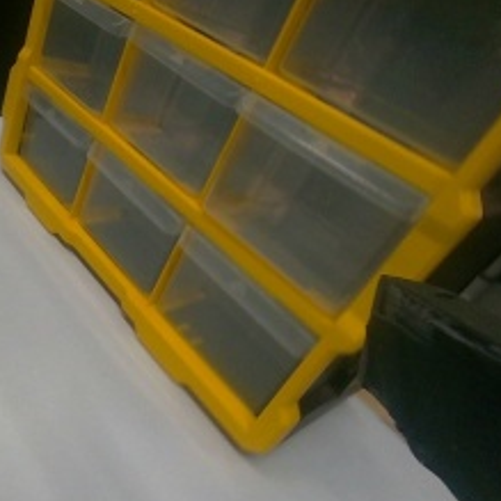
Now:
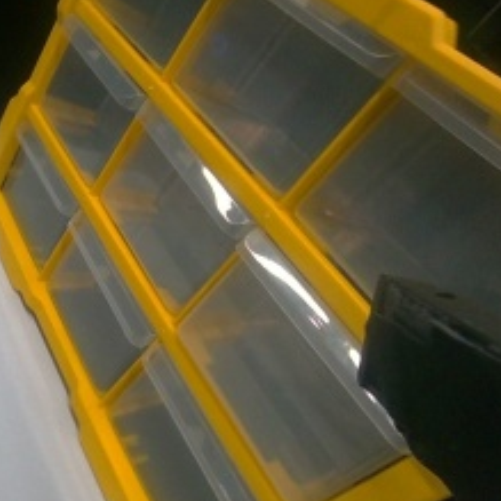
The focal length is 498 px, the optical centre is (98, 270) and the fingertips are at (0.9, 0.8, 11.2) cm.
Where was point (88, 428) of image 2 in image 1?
[143, 324]
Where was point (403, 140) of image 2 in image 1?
out of view
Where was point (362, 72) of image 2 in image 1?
out of view
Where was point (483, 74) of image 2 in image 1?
out of view
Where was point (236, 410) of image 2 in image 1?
[269, 254]
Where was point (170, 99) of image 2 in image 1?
[153, 15]
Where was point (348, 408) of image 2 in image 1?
[366, 209]
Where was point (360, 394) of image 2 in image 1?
[368, 190]
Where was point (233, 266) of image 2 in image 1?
[239, 129]
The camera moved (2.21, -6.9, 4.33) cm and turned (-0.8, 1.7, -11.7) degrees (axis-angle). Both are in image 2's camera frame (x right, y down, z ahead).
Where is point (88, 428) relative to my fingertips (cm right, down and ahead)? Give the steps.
Match in image 1: (143, 324)
Lens distortion: small
With the camera's turn undone = (143, 324) rotated by (0.8, -1.7, 11.7) degrees = (117, 323)
Parallax in y = 323 - 428 = -105 px
Pixels from centre = 323 - 270 = 53 px
Depth = (focal length * move down - pixels from centre * move ahead) / parallax = (498 * (-6.9) - 53 * 4.33) / (-105) = (-3436.2 - 229.49) / (-105) = -3665.69 / (-105) = 34.9 cm
Right of the camera = (x - centre x) * depth / focal length = (88 - 98) * 34.9 / 498 = -0.7 cm
Down from the camera = (y - centre y) * depth / focal length = (428 - 270) * 34.9 / 498 = 11.1 cm
Offset = (right, down, depth) - fingertips = (-0.7, 11.1, 34.9) - (0.9, 0.8, 11.2) = (-1.6, 10.3, 23.7) cm
Would closing now pinch that exact spot? no
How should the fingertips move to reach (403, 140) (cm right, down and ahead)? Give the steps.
Match in image 1: out of view, so can't triangulate
Estimated depth ≈ 20.8 cm
Right of the camera ≈ 12.9 cm
Down from the camera ≈ -5.5 cm
Offset = (right, down, depth) - fingertips = (12.9, -5.5, 20.8) - (0.9, 0.8, 11.2) = (12.0, -6.3, 9.6) cm
Would closing now pinch that exact spot? no
